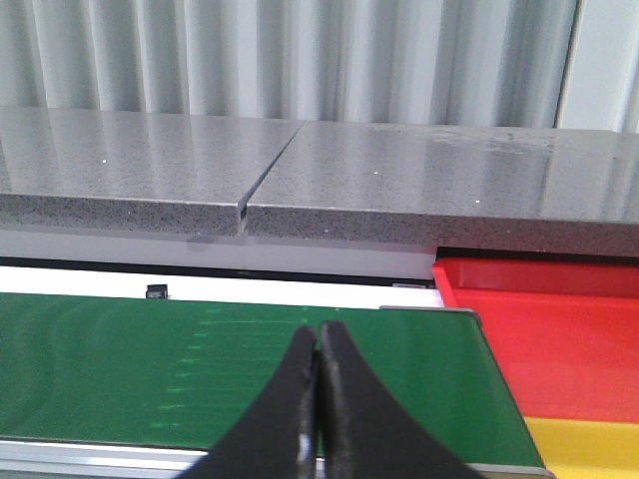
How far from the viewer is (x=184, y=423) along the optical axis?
272 mm

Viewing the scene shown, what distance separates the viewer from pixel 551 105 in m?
1.06

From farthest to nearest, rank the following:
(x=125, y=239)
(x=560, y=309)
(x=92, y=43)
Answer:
(x=92, y=43), (x=125, y=239), (x=560, y=309)

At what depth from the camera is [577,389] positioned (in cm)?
40.8

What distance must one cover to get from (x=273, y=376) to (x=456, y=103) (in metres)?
1.10

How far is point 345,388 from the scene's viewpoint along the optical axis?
84mm

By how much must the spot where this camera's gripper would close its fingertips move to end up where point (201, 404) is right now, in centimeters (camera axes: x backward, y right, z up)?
(-16.9, -7.0, -7.0)

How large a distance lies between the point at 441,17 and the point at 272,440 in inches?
42.30

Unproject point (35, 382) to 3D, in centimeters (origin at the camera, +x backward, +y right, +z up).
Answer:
(-30.1, -17.0, -9.4)

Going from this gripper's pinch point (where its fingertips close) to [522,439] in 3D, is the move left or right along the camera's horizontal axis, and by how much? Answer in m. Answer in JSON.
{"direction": "right", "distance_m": 0.108}

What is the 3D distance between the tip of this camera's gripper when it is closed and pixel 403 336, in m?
0.25

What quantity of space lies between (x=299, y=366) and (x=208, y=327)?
28.2 centimetres

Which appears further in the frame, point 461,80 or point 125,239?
point 461,80

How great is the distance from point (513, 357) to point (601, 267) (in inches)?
7.03

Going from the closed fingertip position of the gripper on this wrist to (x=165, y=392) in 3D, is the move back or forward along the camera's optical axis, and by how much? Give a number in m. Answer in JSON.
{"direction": "forward", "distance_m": 0.178}

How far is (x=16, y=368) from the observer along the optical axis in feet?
1.02

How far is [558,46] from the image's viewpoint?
1014 millimetres

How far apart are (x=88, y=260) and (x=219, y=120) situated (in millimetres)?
551

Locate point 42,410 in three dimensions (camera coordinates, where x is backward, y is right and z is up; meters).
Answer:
(-0.279, -0.154, -0.103)

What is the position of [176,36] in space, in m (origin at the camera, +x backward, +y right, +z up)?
(-1.109, -0.314, 0.429)

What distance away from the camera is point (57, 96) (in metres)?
1.17

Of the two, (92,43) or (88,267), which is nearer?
(88,267)

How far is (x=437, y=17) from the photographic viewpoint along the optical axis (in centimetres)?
100.3

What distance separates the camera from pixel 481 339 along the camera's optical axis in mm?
355

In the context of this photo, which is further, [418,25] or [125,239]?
[418,25]

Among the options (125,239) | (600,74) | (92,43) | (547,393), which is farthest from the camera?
(92,43)

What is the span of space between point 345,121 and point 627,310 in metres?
0.72
